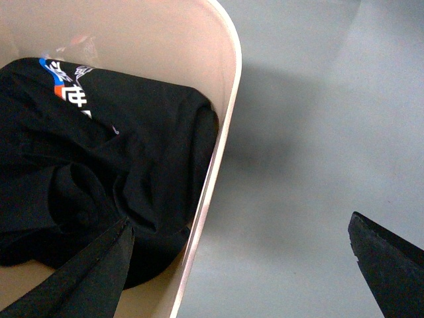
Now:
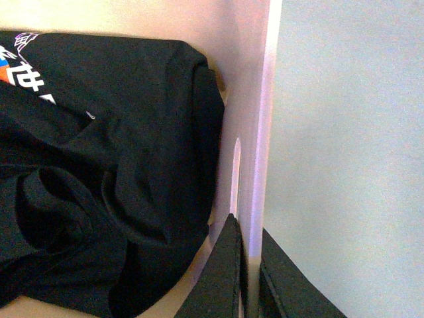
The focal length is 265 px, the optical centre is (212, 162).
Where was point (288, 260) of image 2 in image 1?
on the gripper
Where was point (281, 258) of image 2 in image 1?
on the gripper
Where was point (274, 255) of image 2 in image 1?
on the gripper
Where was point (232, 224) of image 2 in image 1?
on the gripper
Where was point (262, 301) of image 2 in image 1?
on the gripper
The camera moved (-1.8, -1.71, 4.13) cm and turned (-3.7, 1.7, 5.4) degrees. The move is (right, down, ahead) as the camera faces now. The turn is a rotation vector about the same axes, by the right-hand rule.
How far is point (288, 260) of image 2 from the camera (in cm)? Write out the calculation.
Match in image 1: it moves with the camera, so can't triangulate
Depth by eye: about 7.4 cm
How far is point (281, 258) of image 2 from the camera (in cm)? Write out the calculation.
Match in image 1: it moves with the camera, so can't triangulate
Depth by eye: about 7.4 cm
